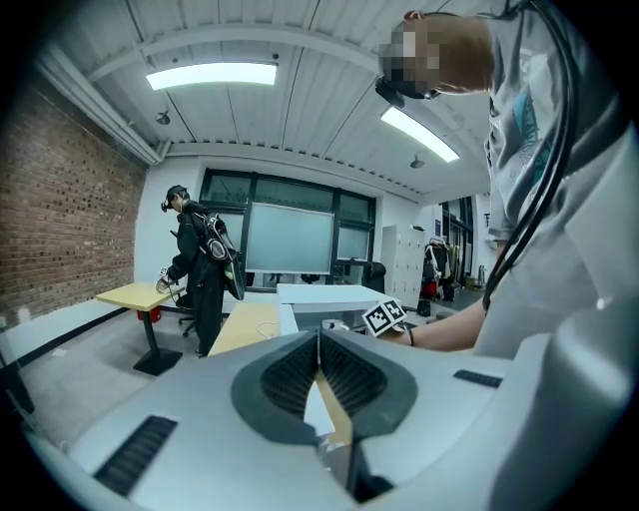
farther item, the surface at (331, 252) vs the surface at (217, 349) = the surface at (331, 252)
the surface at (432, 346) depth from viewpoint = 0.27 metres
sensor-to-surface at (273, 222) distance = 2.76 metres
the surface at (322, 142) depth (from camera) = 2.07 metres
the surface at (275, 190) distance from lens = 2.79 metres
